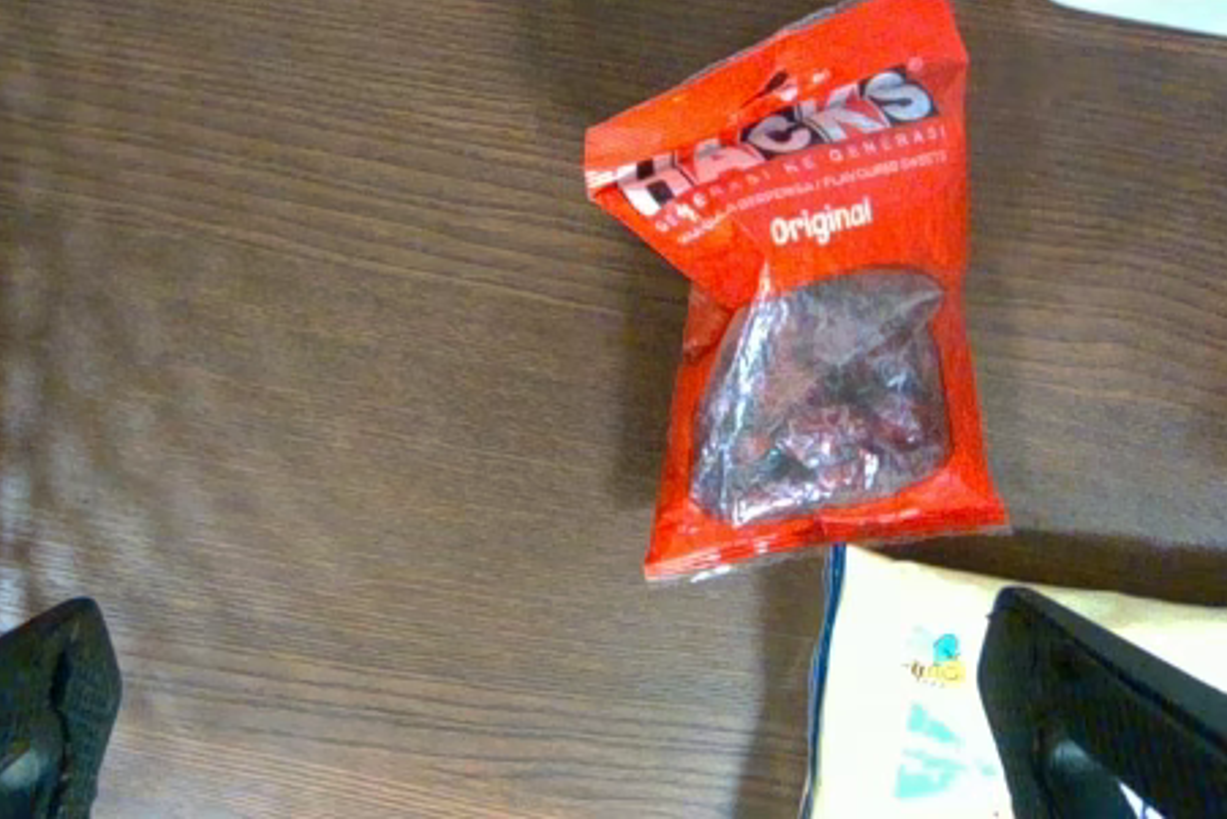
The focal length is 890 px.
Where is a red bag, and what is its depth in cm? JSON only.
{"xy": [779, 175], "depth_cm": 22.5}
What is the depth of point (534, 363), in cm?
28.7
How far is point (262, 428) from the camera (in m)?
0.30
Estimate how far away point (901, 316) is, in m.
0.24
